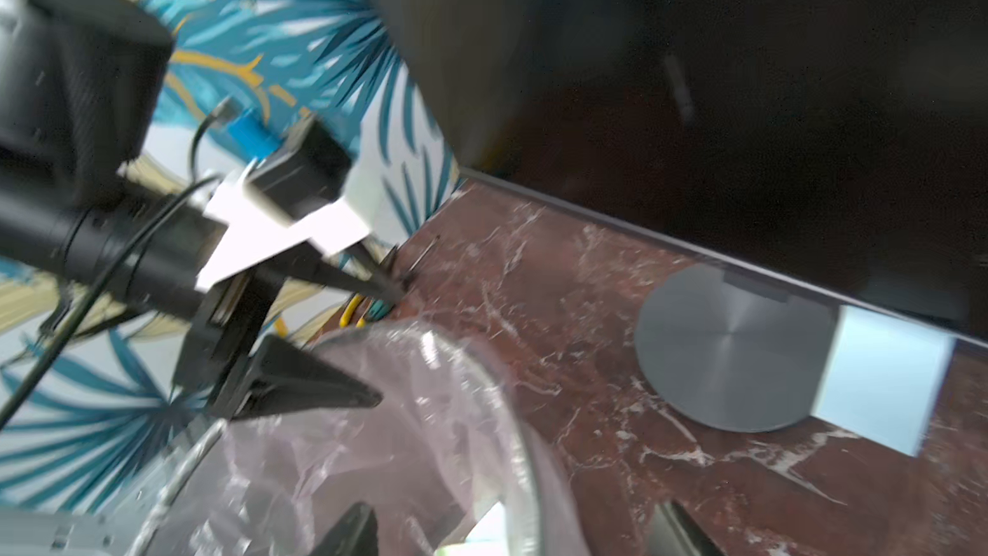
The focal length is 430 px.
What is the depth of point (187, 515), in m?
0.249
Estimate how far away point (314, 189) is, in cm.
17.3
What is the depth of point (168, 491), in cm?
24.5
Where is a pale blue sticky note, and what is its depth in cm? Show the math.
Location: (888, 360)
Edges: (864, 437), (900, 319)
Size in the image = √((900 − 864)² + (437 − 319)²) = 123 px
True size ≈ 7.2 cm
Depth = focal length × true size ÷ size in the image = 430 × 7.2 ÷ 123 = 25.2 cm
